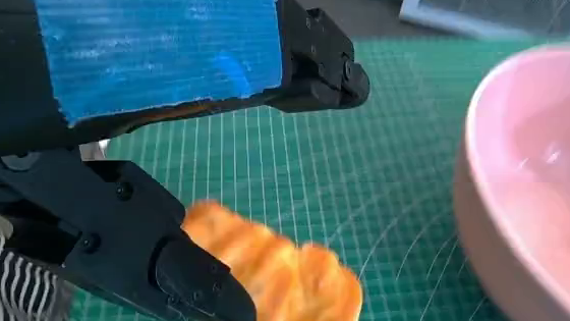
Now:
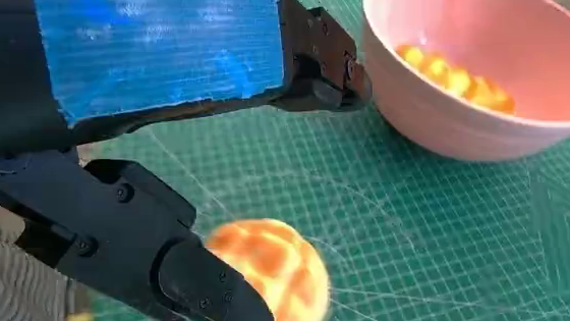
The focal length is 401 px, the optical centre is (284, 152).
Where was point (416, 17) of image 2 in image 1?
[533, 105]
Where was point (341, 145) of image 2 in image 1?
[402, 287]
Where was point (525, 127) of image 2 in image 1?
out of view
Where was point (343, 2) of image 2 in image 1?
[429, 55]
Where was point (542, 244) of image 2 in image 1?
out of view
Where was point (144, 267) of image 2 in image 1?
on the gripper
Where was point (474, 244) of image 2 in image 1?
out of view
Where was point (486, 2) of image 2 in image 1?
out of view
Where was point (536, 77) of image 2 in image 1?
out of view
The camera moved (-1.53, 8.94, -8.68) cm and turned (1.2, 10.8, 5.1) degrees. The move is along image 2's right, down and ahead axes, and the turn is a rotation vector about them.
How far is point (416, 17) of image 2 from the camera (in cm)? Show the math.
In image 1: (533, 105)
Lens distortion: small
Corrected for the turn = (533, 105) rotated by (-1.2, -10.8, -5.1) degrees = (434, 101)
Parallax in y = 101 - 17 = 84 px
Pixels from centre = 101 - 152 = -51 px
Depth = (focal length · move down - pixels from centre · move ahead) / parallax = (401 · 8.94 - (-51) · (-8.68)) / 84 = (3584.94 - 442.68) / 84 = 3142.26 / 84 = 37.4 cm
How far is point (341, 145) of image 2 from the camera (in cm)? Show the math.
In image 1: (402, 287)
Lens distortion: small
Corrected for the turn = (402, 287) rotated by (-1.2, -10.8, -5.1) degrees = (335, 284)
Parallax in y = 284 - 145 = 139 px
Pixels from centre = 284 - 152 = 132 px
Depth = (focal length · move down - pixels from centre · move ahead) / parallax = (401 · 8.94 - 132 · (-8.68)) / 139 = (3584.94 - (-1145.76)) / 139 = 4730.7 / 139 = 34.0 cm
